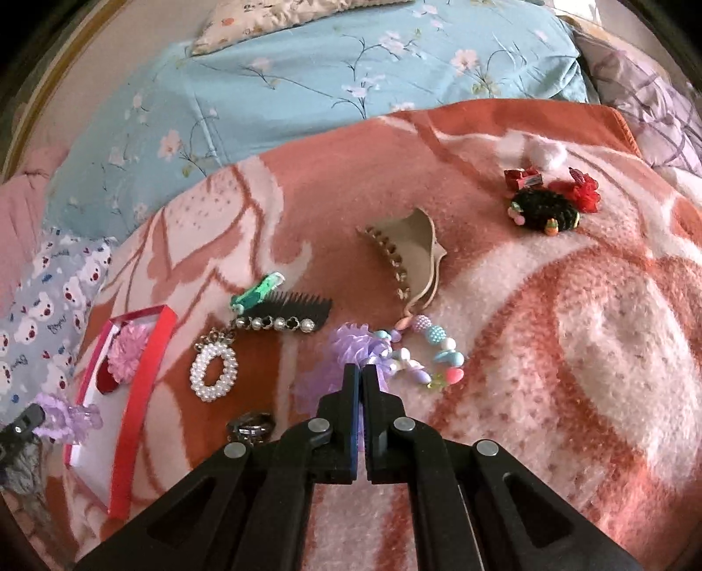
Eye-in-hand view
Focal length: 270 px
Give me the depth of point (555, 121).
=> 11.8 in
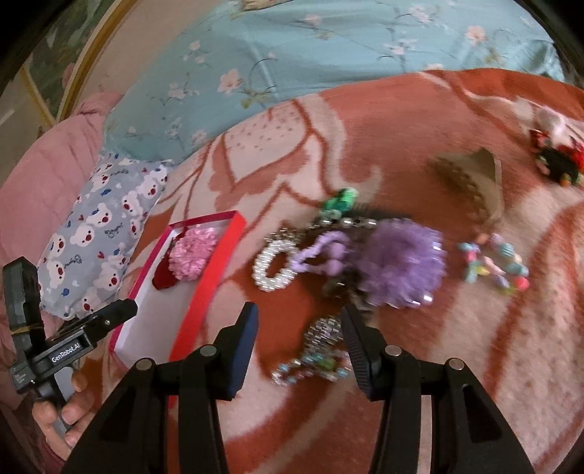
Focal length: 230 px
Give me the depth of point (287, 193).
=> 13.1 in
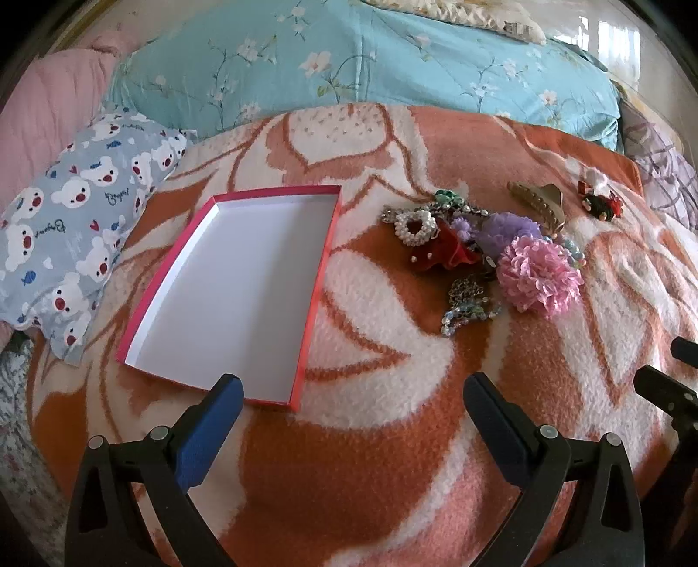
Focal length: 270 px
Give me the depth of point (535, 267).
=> 9.0 in
